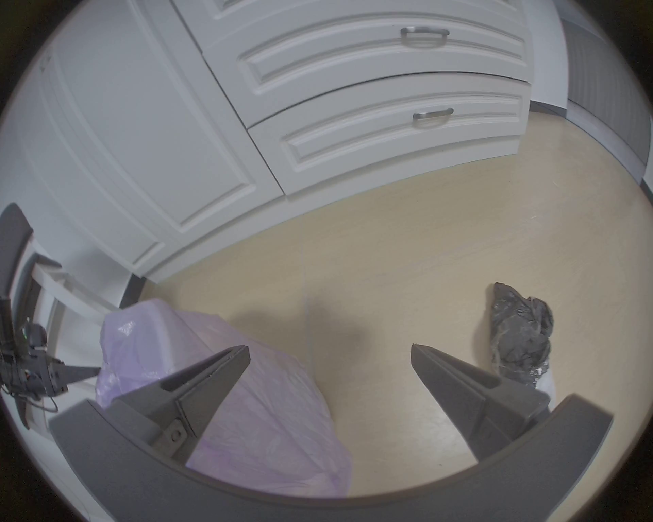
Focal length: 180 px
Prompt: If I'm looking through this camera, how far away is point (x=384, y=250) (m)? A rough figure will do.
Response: That's 0.34 m.

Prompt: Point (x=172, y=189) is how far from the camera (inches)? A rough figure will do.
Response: It's roughly 14 in from the lens.

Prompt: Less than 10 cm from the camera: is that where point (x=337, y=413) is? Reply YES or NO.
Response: NO

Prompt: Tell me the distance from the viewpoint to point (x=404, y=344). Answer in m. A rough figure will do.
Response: It's 0.24 m away.

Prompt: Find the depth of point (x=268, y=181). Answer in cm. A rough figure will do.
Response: Point (x=268, y=181) sits about 39 cm away.

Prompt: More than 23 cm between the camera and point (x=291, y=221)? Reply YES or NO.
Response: YES

